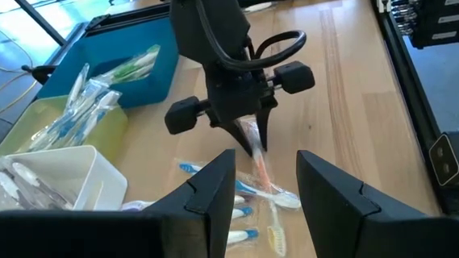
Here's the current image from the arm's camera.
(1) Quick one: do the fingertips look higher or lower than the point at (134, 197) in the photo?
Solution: Higher
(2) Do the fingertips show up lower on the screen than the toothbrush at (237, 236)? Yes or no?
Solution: No
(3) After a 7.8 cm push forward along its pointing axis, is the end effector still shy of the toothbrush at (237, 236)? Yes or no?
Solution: Yes
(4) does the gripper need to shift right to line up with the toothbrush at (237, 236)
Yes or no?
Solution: No
